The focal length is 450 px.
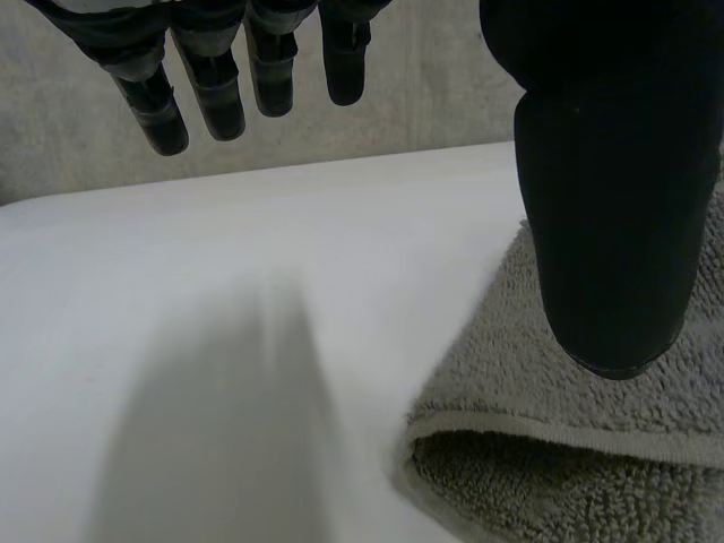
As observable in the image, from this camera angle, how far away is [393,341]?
29.5 cm

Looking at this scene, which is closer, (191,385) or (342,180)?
(191,385)

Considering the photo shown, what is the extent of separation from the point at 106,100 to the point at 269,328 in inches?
17.12

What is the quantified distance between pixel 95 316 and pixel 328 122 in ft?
1.374

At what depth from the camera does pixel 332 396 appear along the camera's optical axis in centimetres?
25.2

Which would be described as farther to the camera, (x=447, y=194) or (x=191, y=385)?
(x=447, y=194)

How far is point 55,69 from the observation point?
0.525 meters

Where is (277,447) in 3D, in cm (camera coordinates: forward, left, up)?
(22.1, 4.3, -8.6)

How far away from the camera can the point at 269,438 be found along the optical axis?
0.226m

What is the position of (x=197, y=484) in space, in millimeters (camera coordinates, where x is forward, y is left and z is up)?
(204, 77, -97)

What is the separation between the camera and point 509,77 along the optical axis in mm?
663

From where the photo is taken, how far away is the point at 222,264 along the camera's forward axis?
39.0 cm

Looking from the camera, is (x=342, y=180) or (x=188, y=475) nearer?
(x=188, y=475)

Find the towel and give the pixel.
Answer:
(588,454)

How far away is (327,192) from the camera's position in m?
0.541

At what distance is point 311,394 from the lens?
0.253 m

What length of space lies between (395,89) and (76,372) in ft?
1.751

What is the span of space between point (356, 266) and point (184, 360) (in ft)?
0.530
